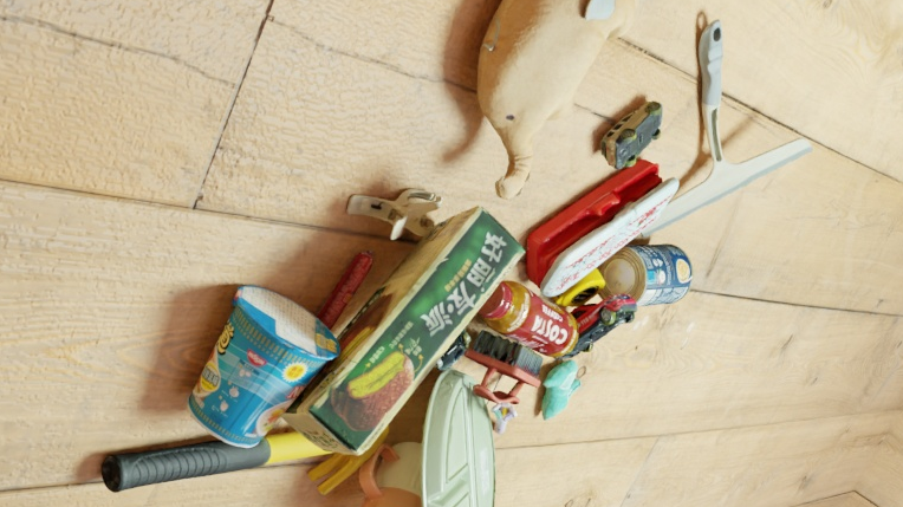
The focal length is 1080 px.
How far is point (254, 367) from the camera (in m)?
0.854
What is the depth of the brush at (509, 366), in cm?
119.6
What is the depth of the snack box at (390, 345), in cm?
95.7
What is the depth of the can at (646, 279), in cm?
130.3
